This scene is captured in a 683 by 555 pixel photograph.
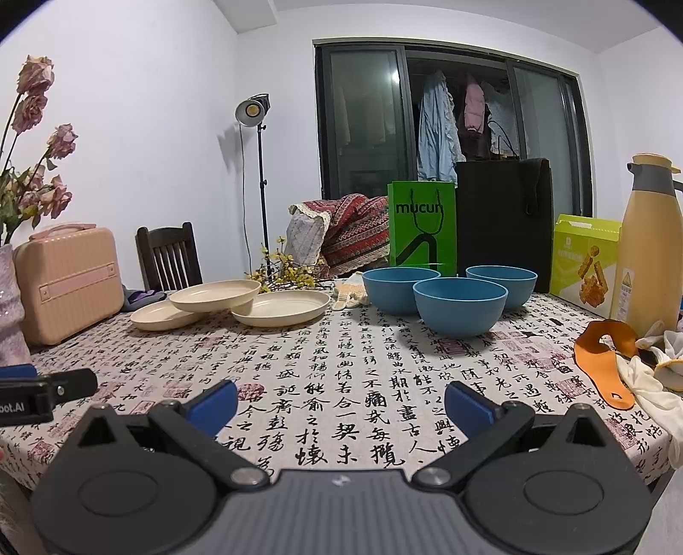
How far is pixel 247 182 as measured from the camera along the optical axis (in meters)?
2.010

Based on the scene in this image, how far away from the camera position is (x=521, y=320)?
512mm

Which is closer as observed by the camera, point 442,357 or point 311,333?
point 442,357

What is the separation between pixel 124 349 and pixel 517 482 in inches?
24.17

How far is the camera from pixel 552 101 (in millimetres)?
1882

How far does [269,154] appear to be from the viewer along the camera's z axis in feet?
6.516

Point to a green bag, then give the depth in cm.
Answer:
(421, 229), 79.2 cm

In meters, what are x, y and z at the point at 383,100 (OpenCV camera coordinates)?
(0.308, -1.567, 2.019)

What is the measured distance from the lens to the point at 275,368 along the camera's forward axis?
0.408 m

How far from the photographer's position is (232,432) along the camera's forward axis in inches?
10.90

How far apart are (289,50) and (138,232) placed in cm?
188.7

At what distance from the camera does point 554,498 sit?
0.135 feet

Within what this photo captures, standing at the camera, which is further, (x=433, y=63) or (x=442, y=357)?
(x=433, y=63)

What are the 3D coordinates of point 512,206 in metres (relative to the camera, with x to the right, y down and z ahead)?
(0.420, -0.252, 0.678)

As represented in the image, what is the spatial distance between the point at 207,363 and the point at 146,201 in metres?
1.015

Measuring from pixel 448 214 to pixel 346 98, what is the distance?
183.6 centimetres

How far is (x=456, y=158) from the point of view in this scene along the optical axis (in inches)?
99.68

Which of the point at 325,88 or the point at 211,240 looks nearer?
the point at 211,240
